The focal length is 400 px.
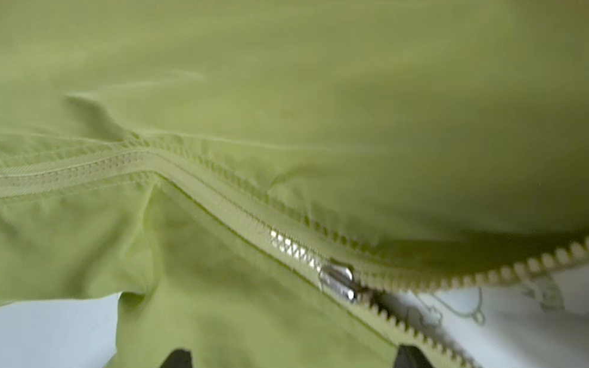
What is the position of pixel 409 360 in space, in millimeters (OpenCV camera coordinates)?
(24, 34, 89)

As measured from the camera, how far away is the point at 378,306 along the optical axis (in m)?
0.16

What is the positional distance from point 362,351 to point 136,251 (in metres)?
0.14

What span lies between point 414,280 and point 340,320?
0.04 m

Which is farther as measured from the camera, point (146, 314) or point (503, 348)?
point (146, 314)

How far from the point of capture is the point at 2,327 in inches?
14.62

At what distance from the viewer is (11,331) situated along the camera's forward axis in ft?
1.19

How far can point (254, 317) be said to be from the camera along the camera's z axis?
18.3 cm

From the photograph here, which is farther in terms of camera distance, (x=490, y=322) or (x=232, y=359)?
(x=232, y=359)

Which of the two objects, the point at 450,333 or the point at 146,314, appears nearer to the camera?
the point at 450,333

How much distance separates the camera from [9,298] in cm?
24.5

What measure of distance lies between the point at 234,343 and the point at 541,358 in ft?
0.39

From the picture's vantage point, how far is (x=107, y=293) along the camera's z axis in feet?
0.84

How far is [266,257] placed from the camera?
0.619ft

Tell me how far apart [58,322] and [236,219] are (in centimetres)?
23.2

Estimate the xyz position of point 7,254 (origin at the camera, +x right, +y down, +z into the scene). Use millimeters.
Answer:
(-157, 35, 224)

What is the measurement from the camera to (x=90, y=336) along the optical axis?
30.5 centimetres
